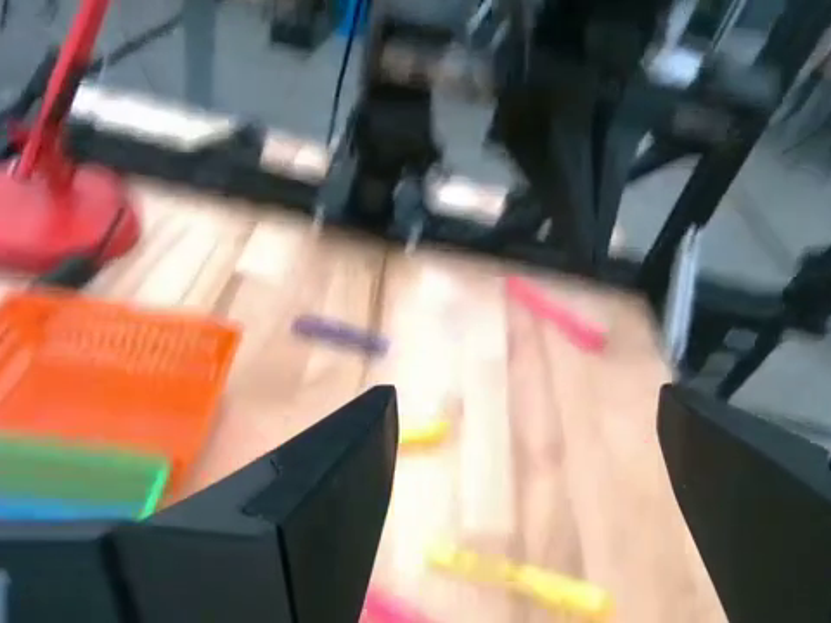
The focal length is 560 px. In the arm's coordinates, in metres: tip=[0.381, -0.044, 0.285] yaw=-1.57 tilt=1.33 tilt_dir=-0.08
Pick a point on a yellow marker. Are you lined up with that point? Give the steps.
Yellow marker: at (509, 580)
Spot straight below the gripper: below the picture
Gap right in the picture ~ 0.093 m
Gap up in the picture ~ 0.136 m
Picture right, in the arm's axes = (cos(yaw), sin(yaw)) = (cos(-1.57), sin(-1.57)) = (0.001, -1.000)
Picture up, in the arm's axes = (-sin(yaw), cos(yaw)) = (1.000, 0.001)
Move = gap right * picture right + gap up * picture up = 0.093 * (0.001, -1.000) + 0.136 * (1.000, 0.001) = (0.136, -0.093) m
New position = tip + move = (0.381, -0.044) + (0.136, -0.093) = (0.517, -0.137) m
Distance to move = sqrt(0.136**2 + (-0.093)**2) = 0.165 m
Lined up (within 0.02 m)? 0.165 >= 0.02, so no
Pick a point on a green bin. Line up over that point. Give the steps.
Green bin: at (28, 471)
Spot straight below the gripper: below the picture
Gap right in the picture ~ -0.200 m
Gap up in the picture ~ 0.124 m
Picture right, in the arm's axes = (cos(yaw), sin(yaw)) = (cos(-1.57), sin(-1.57)) = (0.001, -1.000)
Picture up, in the arm's axes = (-sin(yaw), cos(yaw)) = (1.000, 0.001)
Move = gap right * picture right + gap up * picture up = -0.200 * (0.001, -1.000) + 0.124 * (1.000, 0.001) = (0.124, 0.200) m
New position = tip + move = (0.381, -0.044) + (0.124, 0.200) = (0.505, 0.156) m
Distance to move = sqrt(0.124**2 + 0.200**2) = 0.235 m
Lined up already (within 0.02 m)? 0.235 >= 0.02, so no
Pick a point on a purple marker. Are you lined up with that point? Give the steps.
Purple marker: at (340, 334)
Spot straight below the gripper: below the picture
Gap right in the picture ~ -0.068 m
Gap up in the picture ~ 0.335 m
Picture right, in the arm's axes = (cos(yaw), sin(yaw)) = (cos(-1.57), sin(-1.57)) = (0.001, -1.000)
Picture up, in the arm's axes = (-sin(yaw), cos(yaw)) = (1.000, 0.001)
Move = gap right * picture right + gap up * picture up = -0.068 * (0.001, -1.000) + 0.335 * (1.000, 0.001) = (0.335, 0.068) m
New position = tip + move = (0.381, -0.044) + (0.335, 0.068) = (0.716, 0.024) m
Distance to move = sqrt(0.335**2 + 0.068**2) = 0.342 m
Lined up (within 0.02 m)? 0.342 >= 0.02, so no
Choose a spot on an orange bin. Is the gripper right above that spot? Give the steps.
Orange bin: at (89, 374)
Spot straight below the gripper: below the picture
Gap right in the picture ~ -0.231 m
Gap up in the picture ~ 0.233 m
Picture right, in the arm's axes = (cos(yaw), sin(yaw)) = (cos(-1.57), sin(-1.57)) = (0.001, -1.000)
Picture up, in the arm's axes = (-sin(yaw), cos(yaw)) = (1.000, 0.001)
Move = gap right * picture right + gap up * picture up = -0.231 * (0.001, -1.000) + 0.233 * (1.000, 0.001) = (0.233, 0.231) m
New position = tip + move = (0.381, -0.044) + (0.233, 0.231) = (0.614, 0.187) m
Distance to move = sqrt(0.233**2 + 0.231**2) = 0.328 m
Lined up (within 0.02 m)? 0.328 >= 0.02, so no
